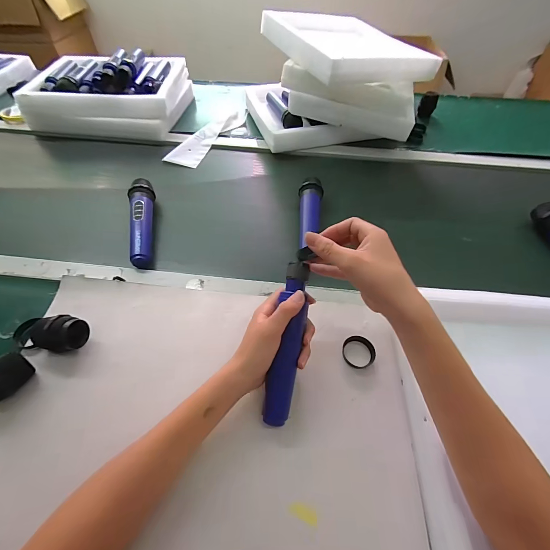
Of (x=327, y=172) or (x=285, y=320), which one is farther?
(x=327, y=172)

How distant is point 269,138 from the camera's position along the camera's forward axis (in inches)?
27.50

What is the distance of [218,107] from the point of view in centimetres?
95.3

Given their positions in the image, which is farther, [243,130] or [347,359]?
[243,130]

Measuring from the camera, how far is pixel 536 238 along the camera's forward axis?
0.554 metres

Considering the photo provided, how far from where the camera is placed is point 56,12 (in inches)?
68.44

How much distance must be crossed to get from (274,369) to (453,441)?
18.6cm

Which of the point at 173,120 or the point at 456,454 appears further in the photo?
the point at 173,120

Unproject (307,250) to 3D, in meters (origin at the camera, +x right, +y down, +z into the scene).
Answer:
(0.038, -0.028, 0.337)

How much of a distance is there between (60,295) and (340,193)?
0.647m

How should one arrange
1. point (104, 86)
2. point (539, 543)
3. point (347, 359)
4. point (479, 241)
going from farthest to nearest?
point (104, 86)
point (479, 241)
point (347, 359)
point (539, 543)

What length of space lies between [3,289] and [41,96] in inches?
19.44

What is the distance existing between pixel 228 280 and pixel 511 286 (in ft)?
1.649

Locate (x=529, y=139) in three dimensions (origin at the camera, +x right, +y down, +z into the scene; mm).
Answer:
(681, -360, 776)

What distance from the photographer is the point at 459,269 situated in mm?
547

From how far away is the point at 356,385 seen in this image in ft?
1.242

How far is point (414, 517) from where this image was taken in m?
0.300

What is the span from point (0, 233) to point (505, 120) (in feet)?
4.473

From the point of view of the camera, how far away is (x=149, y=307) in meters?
0.431

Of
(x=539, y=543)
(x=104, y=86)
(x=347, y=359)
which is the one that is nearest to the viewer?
(x=539, y=543)

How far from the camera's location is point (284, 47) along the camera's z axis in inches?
26.58

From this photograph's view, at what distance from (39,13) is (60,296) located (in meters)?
2.245

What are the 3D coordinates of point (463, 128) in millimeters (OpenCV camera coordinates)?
(533, -413, 818)
